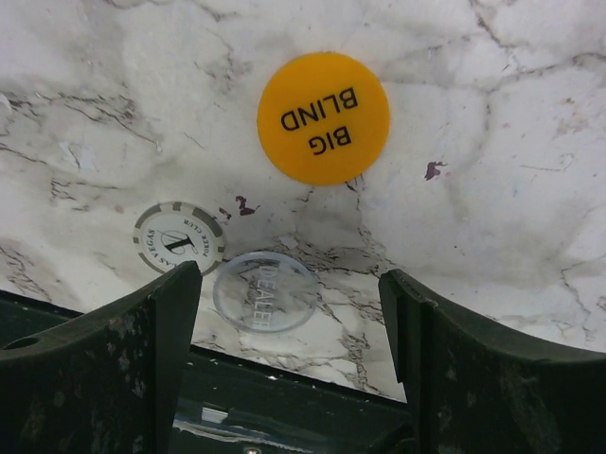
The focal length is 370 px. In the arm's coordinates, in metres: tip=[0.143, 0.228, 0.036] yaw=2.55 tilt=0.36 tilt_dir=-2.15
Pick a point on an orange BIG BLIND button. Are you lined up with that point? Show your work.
Orange BIG BLIND button: at (323, 115)
Spot straight below the gripper: (293, 247)
Offset right in the image ~ 0.014 m
Offset up in the image ~ 0.060 m
Image right, in the arm's axes = (cos(yaw), sin(yaw)) = (cos(2.55), sin(2.55)) = (-0.830, 0.558)
Image up, in the arm's axes = (-sin(yaw), cos(yaw)) = (-0.558, -0.830)
Move = offset right * image right + offset up * image up = 0.014 * (-0.830, 0.558) + 0.060 * (-0.558, -0.830) = (-0.045, -0.042) m
Target = tip + move = (0.143, 0.228) + (-0.045, -0.042) = (0.098, 0.186) m
Distance to move = sqrt((-0.045)**2 + (-0.042)**2) = 0.062 m
Lined up (within 0.02 m)? 0.062 >= 0.02, so no
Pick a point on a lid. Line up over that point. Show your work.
Lid: at (266, 292)
Spot straight below the gripper: (293, 247)
Offset right in the image ~ -0.014 m
Offset up in the image ~ -0.026 m
Image right, in the arm's axes = (cos(yaw), sin(yaw)) = (cos(2.55), sin(2.55)) = (-0.830, 0.558)
Image up, in the arm's axes = (-sin(yaw), cos(yaw)) = (-0.558, -0.830)
Move = offset right * image right + offset up * image up = -0.014 * (-0.830, 0.558) + (-0.026) * (-0.558, -0.830) = (0.026, 0.014) m
Target = tip + move = (0.143, 0.228) + (0.026, 0.014) = (0.169, 0.242) m
Distance to move = sqrt(0.026**2 + 0.014**2) = 0.030 m
Lined up to begin with (within 0.02 m)? 0.030 >= 0.02, so no
